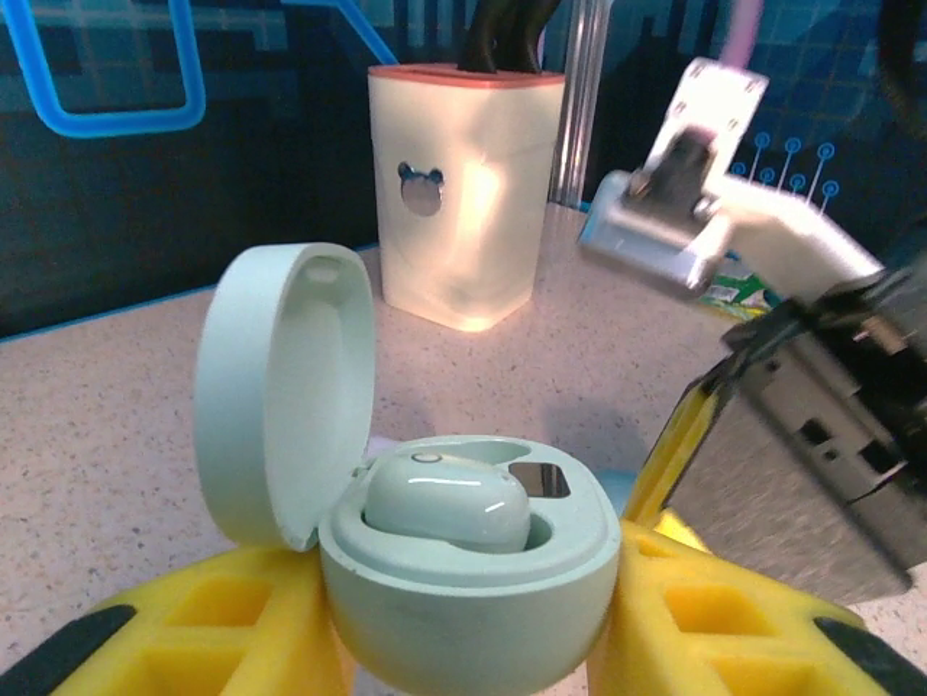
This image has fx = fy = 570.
[request] How far from the lid near (258, 431) is the white earbud near (468, 503) (millimetres)? Format: JSON
[reply] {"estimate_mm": 25}
[request] Can you estimate how long the white earbud is (millimetres)? Format: JSON
[reply] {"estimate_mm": 20}
[request] Estimate the camera's range to the charging case. Report lengths in millimetres. Format: JSON
[reply] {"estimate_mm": 57}
[request] Please report the distance between the lens and the lid near (258, 431). Report lengths in millimetres. Format: JSON
[reply] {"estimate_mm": 57}
[request] What's the camera's distance to the white earbud (millimetres)? Format: JSON
[reply] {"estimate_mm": 65}
